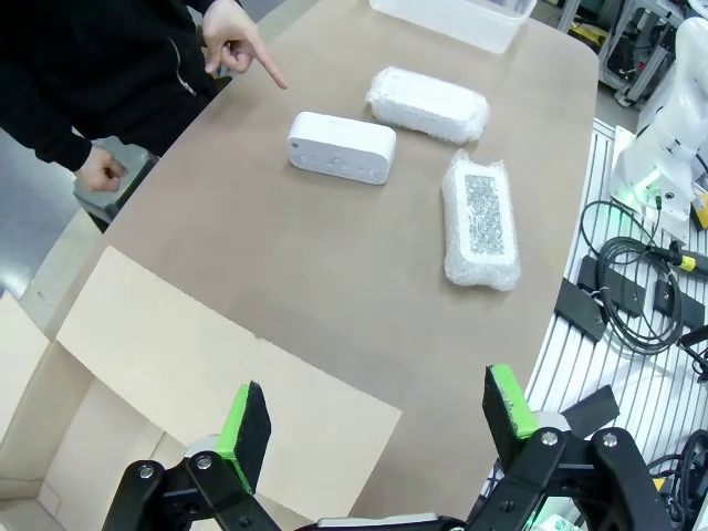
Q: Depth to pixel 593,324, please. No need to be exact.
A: approx. 61 cm
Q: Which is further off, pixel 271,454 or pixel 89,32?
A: pixel 89,32
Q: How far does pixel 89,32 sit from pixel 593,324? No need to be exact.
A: approx. 93 cm
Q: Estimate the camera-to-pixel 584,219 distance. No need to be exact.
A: approx. 70 cm
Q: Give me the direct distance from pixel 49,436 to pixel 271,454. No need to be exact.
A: approx. 33 cm
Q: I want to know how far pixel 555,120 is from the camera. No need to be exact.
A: approx. 61 cm
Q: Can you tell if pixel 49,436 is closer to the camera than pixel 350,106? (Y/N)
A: Y
